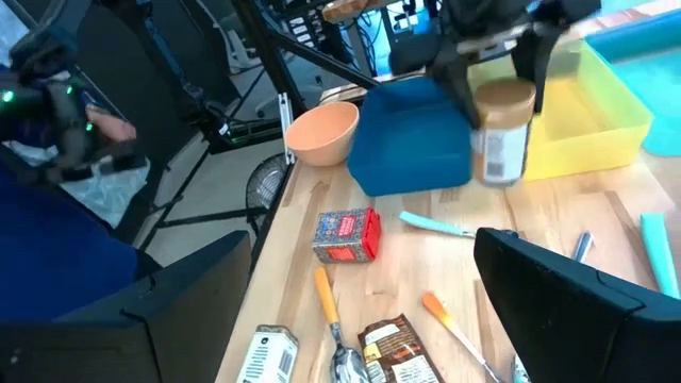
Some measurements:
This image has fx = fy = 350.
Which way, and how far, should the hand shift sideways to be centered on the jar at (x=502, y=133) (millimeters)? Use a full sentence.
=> I need to move sideways to line up with the jar at (x=502, y=133), and the move is 146 millimeters to the right.
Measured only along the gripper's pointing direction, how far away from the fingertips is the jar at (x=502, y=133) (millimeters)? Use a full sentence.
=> The approach-axis offset between the TCP and the jar at (x=502, y=133) is 234 millimeters.
